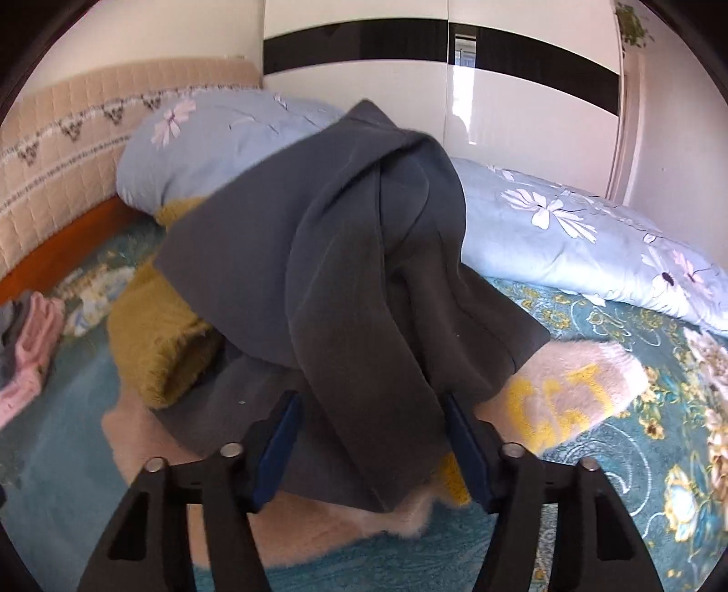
Query: How far apart, point to point, are the point at (x=290, y=548) and the dark grey garment @ (x=345, y=273)?
A: 6.5in
B: 1.9in
C: 3.5in
D: 1.0in
Result: A
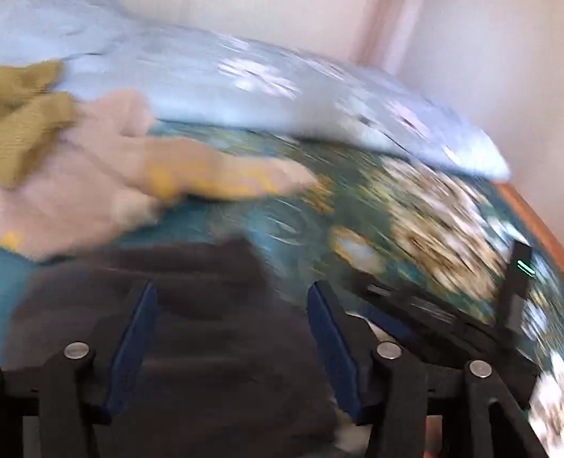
Query: How far apart, point to point, are the pale pink fleece garment @ (x=80, y=187) and the point at (x=0, y=181)?
A: 4.2in
B: 7.2in
Result: A
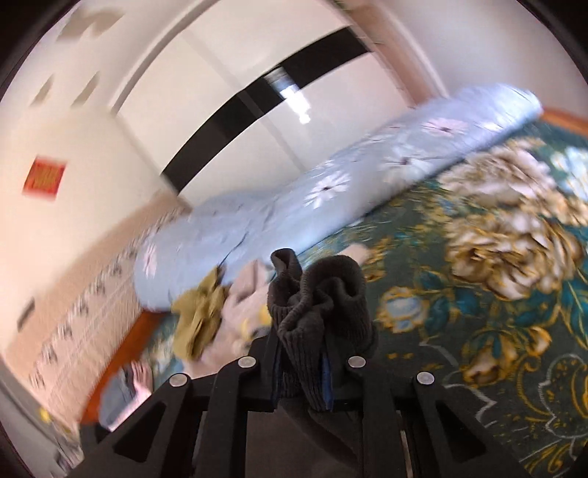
Query: How far apart, point to point, are the point at (x=105, y=237) and the point at (x=237, y=319)?
A: 30.8in
B: 48.9in
Result: B
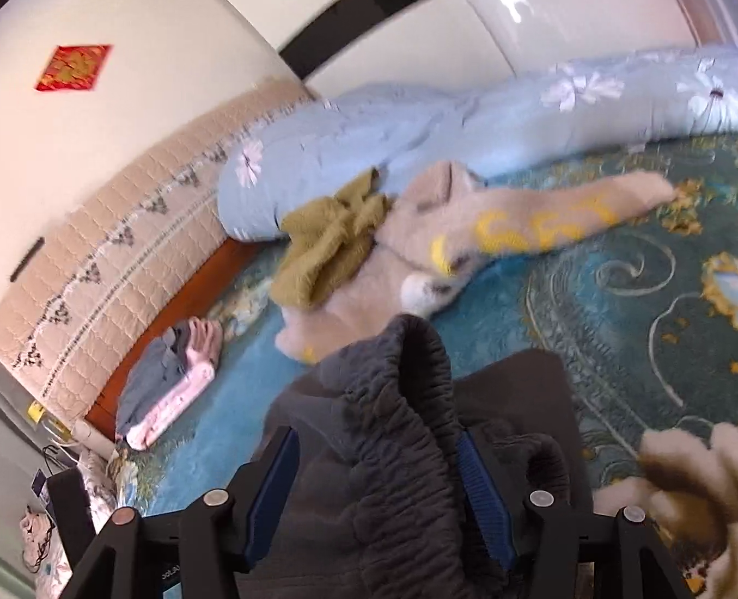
Query: How far apart, point to point, are the gathered elastic waistband @ (x=411, y=483) and the point at (x=623, y=423)?
A: 9.1in
B: 5.5in
C: 15.1in
Result: B
